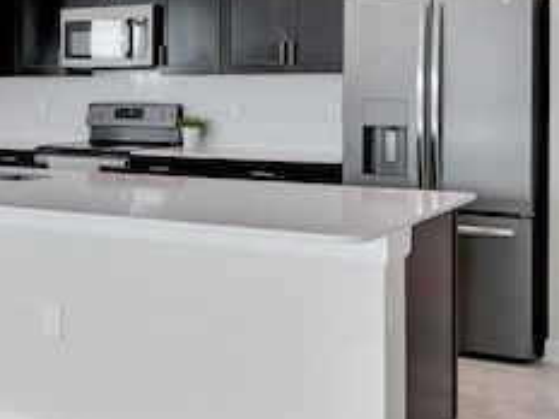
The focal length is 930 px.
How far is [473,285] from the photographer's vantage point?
14.6ft

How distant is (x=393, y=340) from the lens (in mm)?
2657

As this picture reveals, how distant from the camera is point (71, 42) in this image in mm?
5806

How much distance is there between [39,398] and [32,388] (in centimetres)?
4

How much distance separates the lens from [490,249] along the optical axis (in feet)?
14.4

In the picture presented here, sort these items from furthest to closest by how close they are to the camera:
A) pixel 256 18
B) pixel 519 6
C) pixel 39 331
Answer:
pixel 256 18 → pixel 519 6 → pixel 39 331

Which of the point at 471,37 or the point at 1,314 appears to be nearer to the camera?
the point at 1,314

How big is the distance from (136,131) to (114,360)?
3269 mm

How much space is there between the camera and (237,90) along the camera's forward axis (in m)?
5.82

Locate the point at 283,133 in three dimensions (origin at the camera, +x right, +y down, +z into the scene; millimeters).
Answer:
(15, -467, 5716)

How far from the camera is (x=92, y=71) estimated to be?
5.99 metres

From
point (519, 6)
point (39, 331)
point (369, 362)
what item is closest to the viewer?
point (369, 362)

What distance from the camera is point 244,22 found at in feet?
17.6

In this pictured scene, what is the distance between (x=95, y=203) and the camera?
2.83 meters

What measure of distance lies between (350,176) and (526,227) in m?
0.83

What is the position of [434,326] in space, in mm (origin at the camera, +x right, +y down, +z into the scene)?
(468, 352, 3041)

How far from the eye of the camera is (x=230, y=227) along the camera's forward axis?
7.85 feet

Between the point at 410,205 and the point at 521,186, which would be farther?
the point at 521,186

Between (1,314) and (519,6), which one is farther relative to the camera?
(519,6)

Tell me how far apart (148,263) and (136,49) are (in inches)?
116

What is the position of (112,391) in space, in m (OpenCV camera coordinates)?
(-0.54, 0.58, 3.00)

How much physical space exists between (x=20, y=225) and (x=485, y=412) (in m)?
1.89

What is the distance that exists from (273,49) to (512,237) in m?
1.75
